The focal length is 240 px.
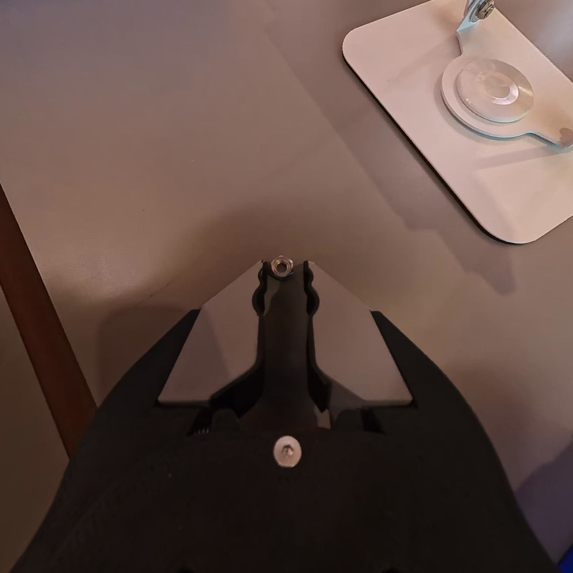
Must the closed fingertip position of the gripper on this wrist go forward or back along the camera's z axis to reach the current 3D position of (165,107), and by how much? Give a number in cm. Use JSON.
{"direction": "forward", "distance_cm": 2.8}

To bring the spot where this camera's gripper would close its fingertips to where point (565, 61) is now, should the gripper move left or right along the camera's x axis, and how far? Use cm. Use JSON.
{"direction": "right", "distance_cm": 25.7}

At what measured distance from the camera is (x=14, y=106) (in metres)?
0.171

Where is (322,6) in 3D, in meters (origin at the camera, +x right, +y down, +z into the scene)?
(0.033, -0.253, 0.218)

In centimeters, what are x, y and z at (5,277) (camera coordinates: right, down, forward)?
(-16.7, -0.5, 14.3)

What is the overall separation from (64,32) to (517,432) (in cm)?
42.7

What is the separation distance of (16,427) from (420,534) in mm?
186

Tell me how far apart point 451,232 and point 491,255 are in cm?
3.1

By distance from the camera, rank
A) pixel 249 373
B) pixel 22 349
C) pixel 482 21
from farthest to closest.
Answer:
pixel 482 21, pixel 22 349, pixel 249 373

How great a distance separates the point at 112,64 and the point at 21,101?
0.068 m

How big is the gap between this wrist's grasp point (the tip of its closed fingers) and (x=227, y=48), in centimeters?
19.3

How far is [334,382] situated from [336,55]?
264 millimetres

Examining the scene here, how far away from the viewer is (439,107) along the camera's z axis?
194mm

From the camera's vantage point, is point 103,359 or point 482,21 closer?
point 103,359

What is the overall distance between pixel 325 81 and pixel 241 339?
0.224 m

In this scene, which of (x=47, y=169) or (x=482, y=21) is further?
(x=482, y=21)

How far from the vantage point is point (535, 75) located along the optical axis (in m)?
0.207

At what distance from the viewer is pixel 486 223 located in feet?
0.561

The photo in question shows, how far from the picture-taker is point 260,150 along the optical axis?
17.7 centimetres

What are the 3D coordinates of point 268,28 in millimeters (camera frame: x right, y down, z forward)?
(-15, -222, 207)

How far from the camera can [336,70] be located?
0.658ft

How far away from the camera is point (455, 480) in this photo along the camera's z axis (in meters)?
0.049

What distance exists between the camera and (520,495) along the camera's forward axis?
0.438ft

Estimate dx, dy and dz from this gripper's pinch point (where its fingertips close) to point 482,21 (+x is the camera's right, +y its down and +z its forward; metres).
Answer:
(0.178, -0.226, 0.065)

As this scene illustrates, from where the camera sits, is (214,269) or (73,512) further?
(214,269)

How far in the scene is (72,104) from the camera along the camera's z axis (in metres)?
0.175

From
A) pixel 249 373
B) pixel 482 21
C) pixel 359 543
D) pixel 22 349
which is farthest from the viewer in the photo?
pixel 482 21
